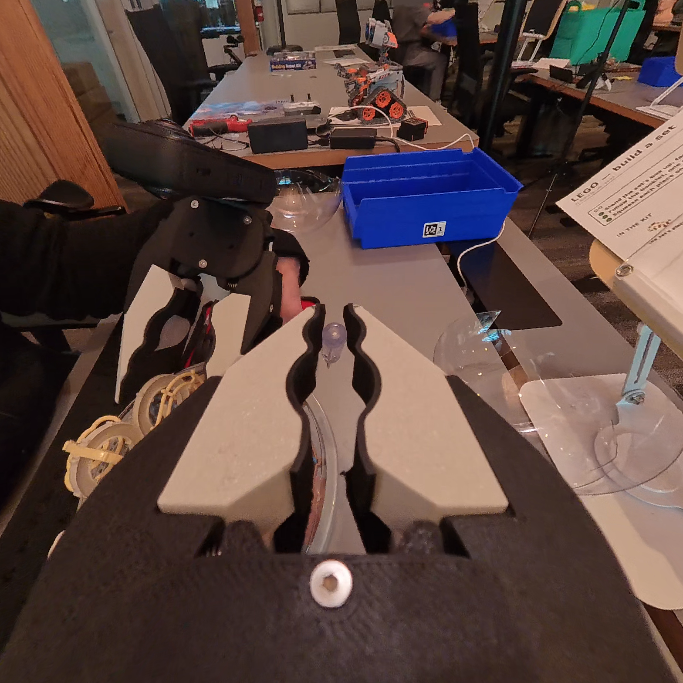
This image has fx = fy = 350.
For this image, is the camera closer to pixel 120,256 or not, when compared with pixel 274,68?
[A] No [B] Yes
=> [B]
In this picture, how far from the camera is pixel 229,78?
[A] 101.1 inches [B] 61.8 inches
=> [B]
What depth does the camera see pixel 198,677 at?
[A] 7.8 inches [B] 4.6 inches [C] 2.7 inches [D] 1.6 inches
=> [D]
